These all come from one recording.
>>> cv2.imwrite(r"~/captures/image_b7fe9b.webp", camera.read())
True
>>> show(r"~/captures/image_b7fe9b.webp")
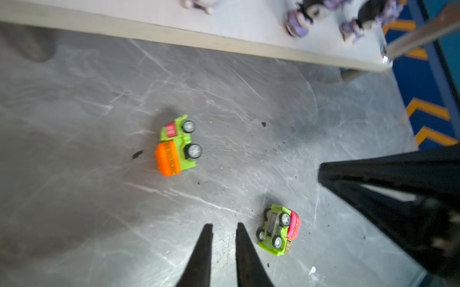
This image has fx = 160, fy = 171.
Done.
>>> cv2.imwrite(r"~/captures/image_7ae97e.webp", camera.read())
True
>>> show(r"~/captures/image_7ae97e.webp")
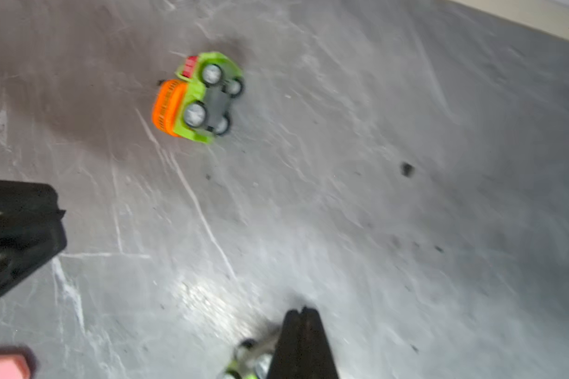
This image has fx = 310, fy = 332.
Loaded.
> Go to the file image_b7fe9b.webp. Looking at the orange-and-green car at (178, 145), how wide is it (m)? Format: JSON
{"answer_m": 0.032}
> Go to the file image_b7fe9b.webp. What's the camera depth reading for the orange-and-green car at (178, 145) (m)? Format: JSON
{"answer_m": 0.146}
